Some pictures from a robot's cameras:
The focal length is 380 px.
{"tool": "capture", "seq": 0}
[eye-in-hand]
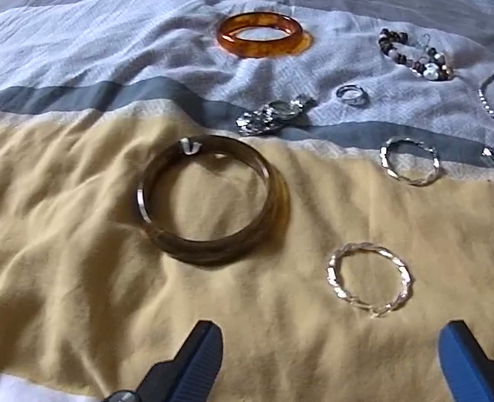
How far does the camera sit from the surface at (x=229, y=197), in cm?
19.3 cm
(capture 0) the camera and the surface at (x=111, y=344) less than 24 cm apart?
Yes
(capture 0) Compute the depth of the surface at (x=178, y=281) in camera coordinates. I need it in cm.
16.5 cm
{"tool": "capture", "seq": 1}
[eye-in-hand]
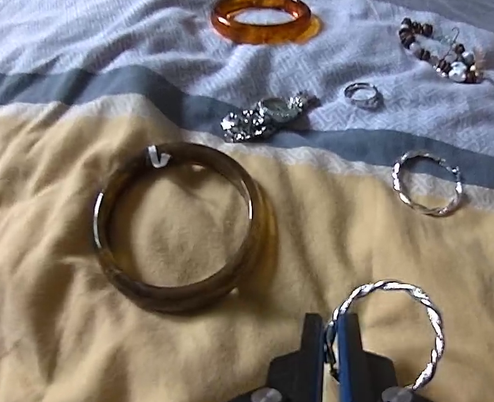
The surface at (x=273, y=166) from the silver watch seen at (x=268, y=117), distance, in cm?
3.8 cm
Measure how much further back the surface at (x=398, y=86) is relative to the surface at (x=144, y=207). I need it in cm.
5.5 cm
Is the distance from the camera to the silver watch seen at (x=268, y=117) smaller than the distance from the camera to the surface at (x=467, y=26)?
Yes
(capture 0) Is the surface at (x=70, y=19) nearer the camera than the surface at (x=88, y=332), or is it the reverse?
The surface at (x=88, y=332)
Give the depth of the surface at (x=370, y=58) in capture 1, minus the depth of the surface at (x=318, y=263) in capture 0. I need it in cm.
6.2 cm
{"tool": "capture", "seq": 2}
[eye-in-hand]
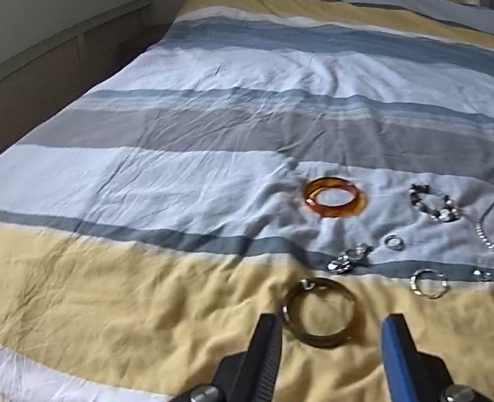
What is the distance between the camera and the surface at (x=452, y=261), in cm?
37.6 cm
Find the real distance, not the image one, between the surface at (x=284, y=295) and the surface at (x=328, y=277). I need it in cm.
5.6 cm
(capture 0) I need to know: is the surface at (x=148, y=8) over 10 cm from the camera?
Yes
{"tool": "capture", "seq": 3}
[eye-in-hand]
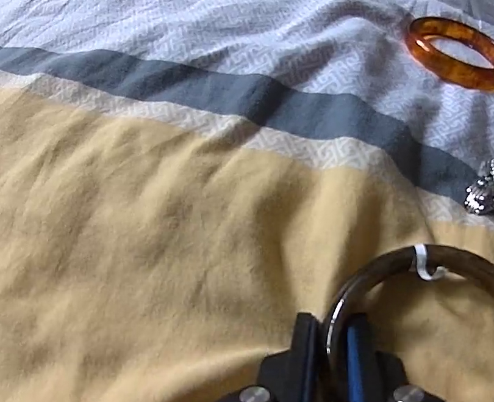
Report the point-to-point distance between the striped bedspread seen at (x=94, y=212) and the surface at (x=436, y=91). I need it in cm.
17.9 cm
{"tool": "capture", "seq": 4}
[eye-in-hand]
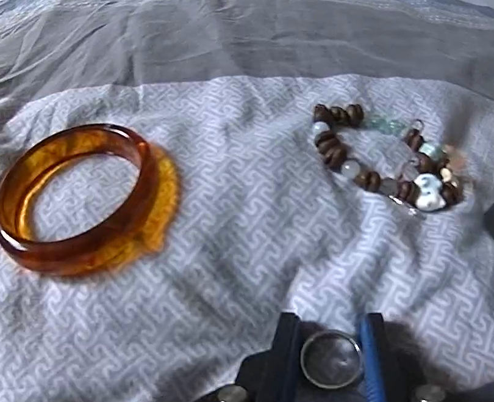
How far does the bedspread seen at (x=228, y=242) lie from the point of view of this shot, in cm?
13.1 cm
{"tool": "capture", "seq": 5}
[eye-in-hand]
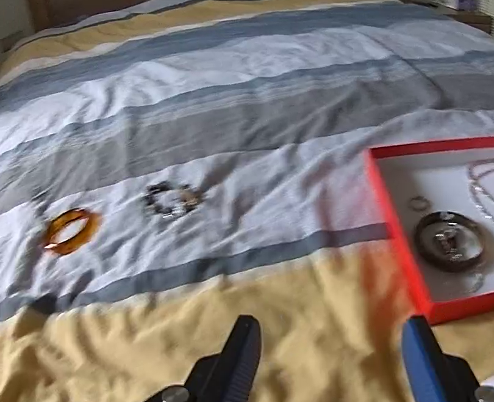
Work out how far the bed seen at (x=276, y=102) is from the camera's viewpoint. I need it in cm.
60.5 cm
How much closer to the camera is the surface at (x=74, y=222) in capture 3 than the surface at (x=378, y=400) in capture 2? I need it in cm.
12.8 cm
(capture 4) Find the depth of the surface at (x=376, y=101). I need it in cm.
19.5 cm
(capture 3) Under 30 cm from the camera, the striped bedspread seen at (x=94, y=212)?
Yes
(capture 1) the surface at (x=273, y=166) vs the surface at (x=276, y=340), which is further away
The surface at (x=273, y=166)
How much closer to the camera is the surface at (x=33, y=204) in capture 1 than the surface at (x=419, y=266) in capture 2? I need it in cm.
21.5 cm
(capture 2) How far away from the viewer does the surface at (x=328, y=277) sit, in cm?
38.8 cm
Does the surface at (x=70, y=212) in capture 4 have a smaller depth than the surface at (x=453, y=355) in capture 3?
No
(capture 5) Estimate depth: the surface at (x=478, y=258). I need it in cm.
29.4 cm
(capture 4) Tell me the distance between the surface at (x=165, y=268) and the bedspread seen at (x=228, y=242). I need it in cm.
2.4 cm
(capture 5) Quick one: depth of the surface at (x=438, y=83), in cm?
58.5 cm
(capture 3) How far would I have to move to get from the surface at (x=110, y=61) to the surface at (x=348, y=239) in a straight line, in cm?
16.1 cm
